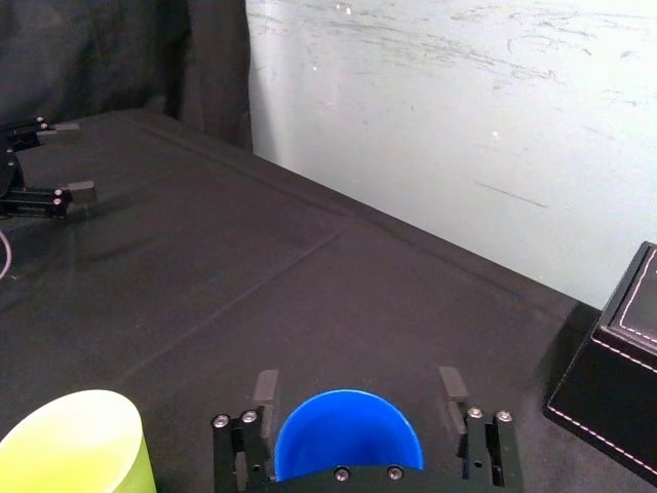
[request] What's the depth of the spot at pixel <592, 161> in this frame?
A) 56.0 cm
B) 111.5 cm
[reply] A)
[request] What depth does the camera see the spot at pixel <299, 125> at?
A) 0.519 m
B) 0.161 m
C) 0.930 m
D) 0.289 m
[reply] C)
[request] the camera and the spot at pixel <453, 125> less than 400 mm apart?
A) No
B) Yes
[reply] A)
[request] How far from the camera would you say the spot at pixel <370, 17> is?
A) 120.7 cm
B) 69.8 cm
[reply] B)
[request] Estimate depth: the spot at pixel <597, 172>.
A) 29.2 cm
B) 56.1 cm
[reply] B)
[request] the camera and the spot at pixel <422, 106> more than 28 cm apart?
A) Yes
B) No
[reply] A)
